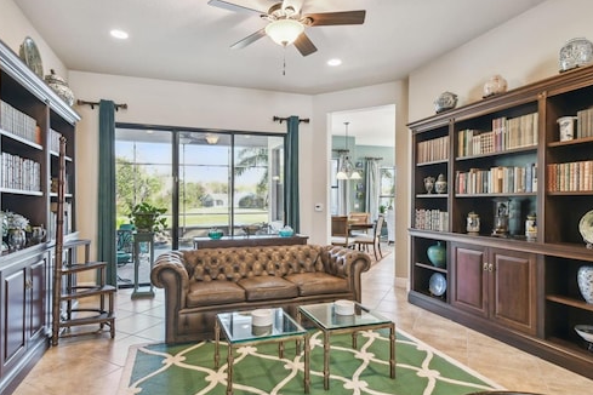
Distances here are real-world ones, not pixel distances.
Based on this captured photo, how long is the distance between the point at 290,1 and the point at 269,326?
2457 mm

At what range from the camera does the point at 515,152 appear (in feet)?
11.8

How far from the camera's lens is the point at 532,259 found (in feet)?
10.7

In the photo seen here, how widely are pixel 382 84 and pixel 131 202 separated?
435 centimetres

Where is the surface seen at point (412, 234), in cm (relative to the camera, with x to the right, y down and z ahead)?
(152, 49, 485)

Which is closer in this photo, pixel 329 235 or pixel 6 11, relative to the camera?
pixel 6 11

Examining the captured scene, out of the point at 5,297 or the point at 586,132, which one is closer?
the point at 5,297

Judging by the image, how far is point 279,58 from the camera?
4717 mm

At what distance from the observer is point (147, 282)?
5567mm

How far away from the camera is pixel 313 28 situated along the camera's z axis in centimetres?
390

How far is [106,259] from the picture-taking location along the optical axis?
4981 millimetres

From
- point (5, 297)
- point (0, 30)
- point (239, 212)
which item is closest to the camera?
point (5, 297)

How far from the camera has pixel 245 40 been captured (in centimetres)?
341

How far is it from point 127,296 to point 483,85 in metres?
5.25

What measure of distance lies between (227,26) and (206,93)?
81.7 inches

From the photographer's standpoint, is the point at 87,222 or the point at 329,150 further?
the point at 329,150

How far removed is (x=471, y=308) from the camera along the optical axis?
3.90m

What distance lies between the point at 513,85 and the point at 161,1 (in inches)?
140

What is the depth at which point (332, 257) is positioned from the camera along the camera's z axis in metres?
4.17

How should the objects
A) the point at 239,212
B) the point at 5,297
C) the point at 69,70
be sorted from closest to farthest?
the point at 5,297, the point at 69,70, the point at 239,212

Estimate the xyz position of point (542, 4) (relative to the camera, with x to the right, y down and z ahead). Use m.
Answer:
(2.29, -1.80, 3.59)

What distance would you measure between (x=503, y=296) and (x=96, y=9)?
475cm

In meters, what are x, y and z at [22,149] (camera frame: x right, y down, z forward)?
(-2.56, -0.44, 3.23)
